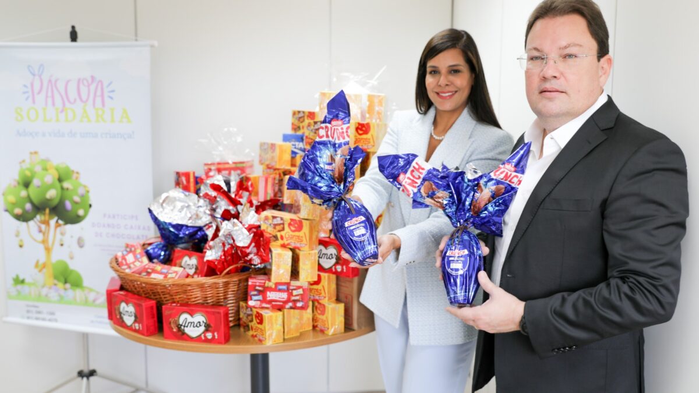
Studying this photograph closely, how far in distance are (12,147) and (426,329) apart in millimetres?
2394

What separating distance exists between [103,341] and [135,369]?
0.85 ft

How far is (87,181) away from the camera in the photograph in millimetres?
2973

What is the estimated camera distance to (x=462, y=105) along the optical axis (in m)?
1.94

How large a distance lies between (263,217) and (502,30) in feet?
4.66

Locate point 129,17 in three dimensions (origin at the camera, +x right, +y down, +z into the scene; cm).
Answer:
(-123, -100, 321)

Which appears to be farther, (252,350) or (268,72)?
(268,72)

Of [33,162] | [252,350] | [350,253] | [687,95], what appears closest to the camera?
[687,95]

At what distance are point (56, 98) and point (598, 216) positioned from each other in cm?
270

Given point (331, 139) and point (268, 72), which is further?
point (268, 72)

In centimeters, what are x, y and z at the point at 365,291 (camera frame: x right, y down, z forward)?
(6, 34, 204)

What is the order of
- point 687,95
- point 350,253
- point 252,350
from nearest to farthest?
point 687,95 → point 350,253 → point 252,350

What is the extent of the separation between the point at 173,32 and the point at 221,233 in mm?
1685

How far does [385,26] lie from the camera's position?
330cm

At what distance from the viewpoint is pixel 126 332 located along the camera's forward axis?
204 centimetres

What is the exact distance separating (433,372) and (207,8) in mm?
2371

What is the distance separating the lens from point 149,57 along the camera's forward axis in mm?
2852

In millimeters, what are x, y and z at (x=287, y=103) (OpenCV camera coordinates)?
(-358, -538, 3322)

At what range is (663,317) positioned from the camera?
1197 millimetres

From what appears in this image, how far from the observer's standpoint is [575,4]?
4.36ft

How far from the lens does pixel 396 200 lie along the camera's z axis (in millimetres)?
2000

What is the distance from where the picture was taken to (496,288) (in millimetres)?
1359
